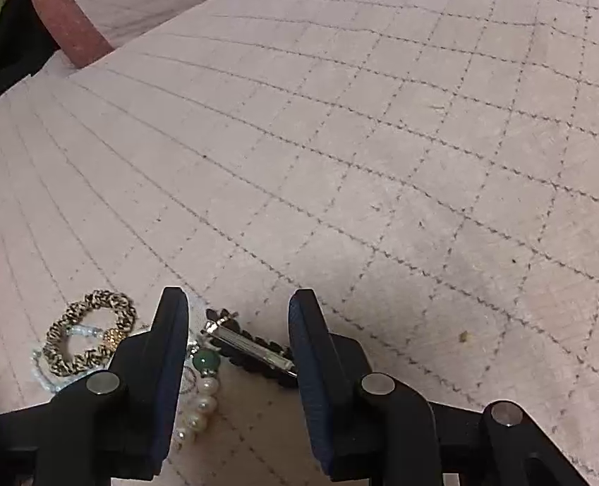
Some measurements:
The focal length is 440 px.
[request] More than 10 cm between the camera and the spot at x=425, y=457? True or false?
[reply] False.
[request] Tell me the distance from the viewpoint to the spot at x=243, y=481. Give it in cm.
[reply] It's about 15.9 cm away.
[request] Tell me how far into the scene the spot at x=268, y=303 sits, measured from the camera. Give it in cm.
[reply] About 20.2 cm.
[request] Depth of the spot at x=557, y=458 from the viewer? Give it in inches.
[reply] I'd say 2.5 in.
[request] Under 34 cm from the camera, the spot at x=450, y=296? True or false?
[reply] True.
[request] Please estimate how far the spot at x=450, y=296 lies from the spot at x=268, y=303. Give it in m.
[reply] They're about 0.083 m apart.
